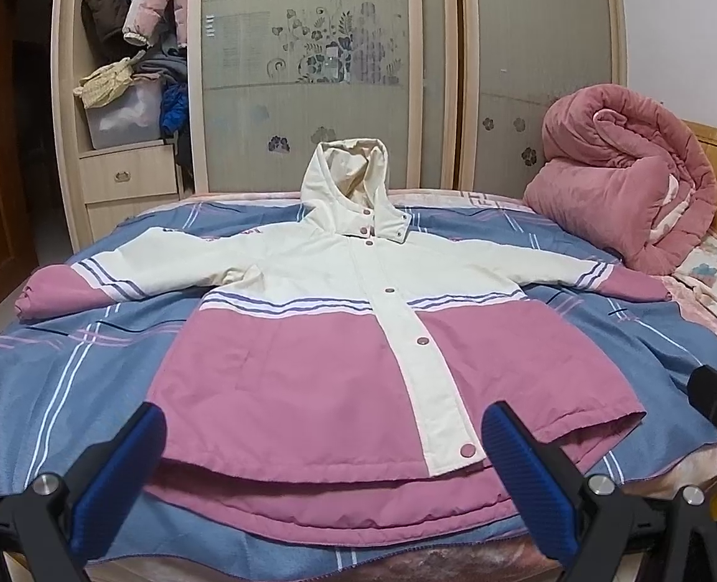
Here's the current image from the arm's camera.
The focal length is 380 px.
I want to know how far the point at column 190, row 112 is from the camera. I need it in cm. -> 114.5 centimeters.
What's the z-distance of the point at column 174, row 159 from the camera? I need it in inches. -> 50.0 inches.
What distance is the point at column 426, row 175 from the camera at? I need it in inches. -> 56.3 inches.
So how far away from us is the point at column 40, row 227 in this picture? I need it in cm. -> 207.4 centimeters.
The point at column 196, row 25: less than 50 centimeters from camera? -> No.
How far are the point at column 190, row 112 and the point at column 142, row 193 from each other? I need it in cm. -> 39.1 centimeters.
